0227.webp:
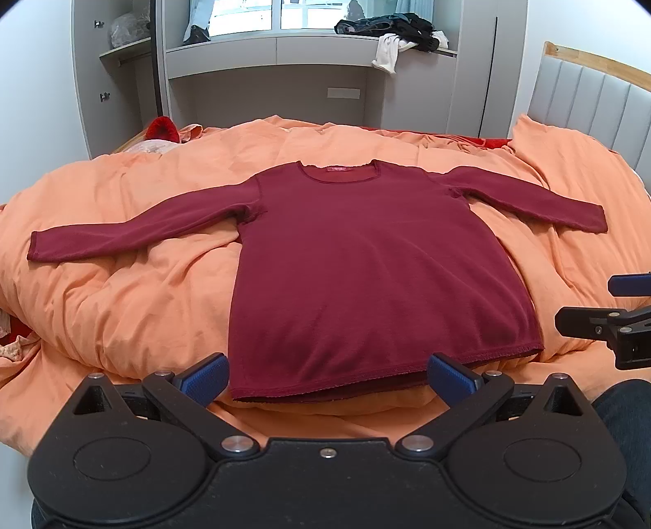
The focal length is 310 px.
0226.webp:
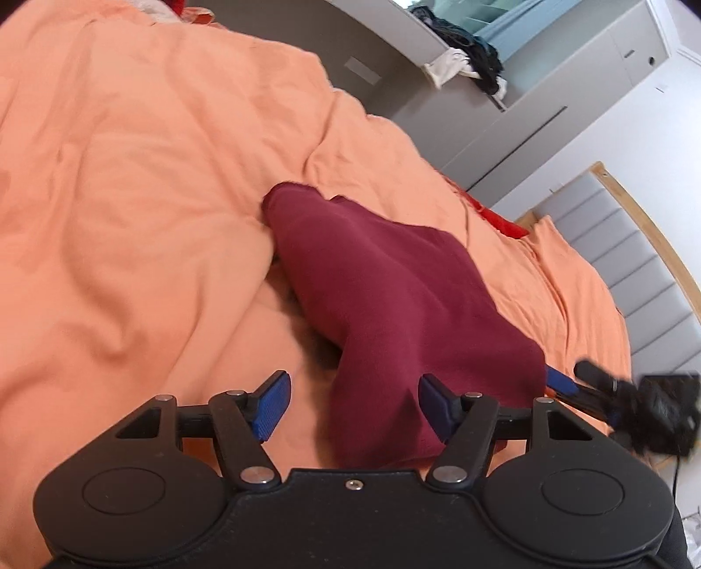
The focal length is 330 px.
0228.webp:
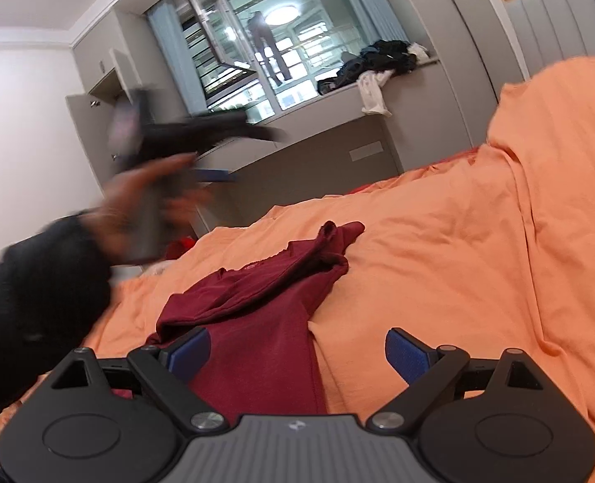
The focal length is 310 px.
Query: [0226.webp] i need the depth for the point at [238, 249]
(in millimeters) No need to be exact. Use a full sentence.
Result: In camera coordinates, the point at [238, 249] has a depth of 215 mm.
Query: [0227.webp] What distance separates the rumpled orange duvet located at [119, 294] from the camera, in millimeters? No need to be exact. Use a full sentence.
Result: From where the picture was taken, the rumpled orange duvet located at [119, 294] is about 343 mm away.
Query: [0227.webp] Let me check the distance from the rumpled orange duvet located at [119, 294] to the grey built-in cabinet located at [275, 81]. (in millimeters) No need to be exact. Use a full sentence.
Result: From the rumpled orange duvet located at [119, 294] to the grey built-in cabinet located at [275, 81] it is 2266 mm.
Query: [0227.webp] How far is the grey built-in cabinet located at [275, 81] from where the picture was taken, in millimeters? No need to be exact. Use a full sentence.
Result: Relative to the camera, the grey built-in cabinet located at [275, 81] sits at a depth of 2065 mm.
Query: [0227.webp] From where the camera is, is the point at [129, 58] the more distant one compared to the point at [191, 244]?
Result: Yes
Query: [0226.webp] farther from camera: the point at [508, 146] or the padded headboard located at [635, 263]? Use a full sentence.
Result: Between the point at [508, 146] and the padded headboard located at [635, 263], the one lying at greater depth is the point at [508, 146].
